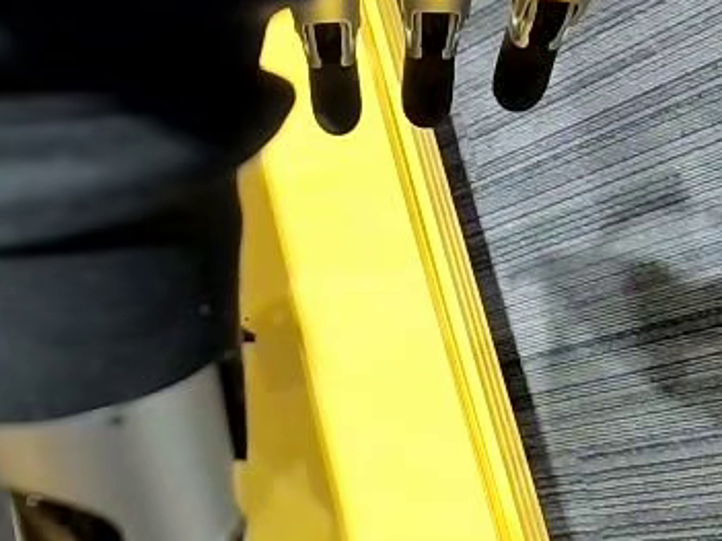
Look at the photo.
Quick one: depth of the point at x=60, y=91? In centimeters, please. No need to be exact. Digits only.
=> 5
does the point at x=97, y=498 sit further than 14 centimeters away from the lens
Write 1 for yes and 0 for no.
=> 0
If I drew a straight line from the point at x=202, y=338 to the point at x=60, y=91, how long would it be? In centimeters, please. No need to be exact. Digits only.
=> 3
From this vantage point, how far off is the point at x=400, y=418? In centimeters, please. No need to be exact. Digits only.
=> 49
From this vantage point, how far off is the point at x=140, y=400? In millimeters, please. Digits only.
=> 68
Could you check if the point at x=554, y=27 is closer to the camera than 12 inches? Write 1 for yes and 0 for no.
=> 1
